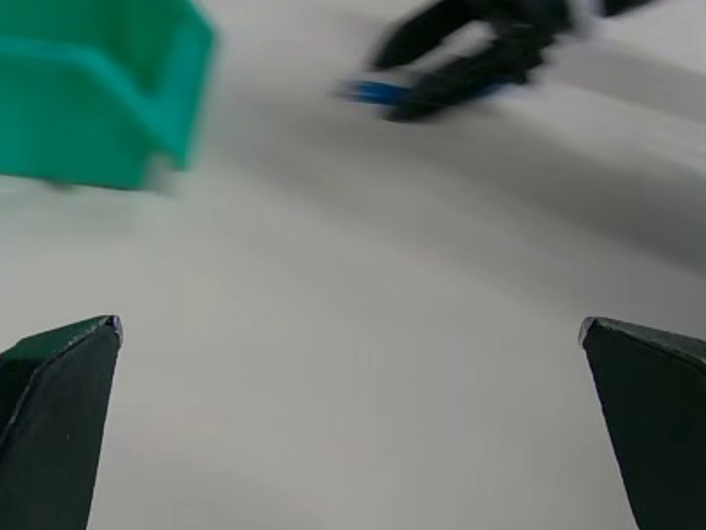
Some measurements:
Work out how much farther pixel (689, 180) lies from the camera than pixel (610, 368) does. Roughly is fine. 31cm
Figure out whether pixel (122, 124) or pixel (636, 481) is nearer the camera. pixel (636, 481)
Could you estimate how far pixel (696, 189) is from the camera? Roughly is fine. 40cm
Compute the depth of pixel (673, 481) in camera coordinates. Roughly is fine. 8cm
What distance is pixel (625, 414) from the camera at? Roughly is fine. 10cm
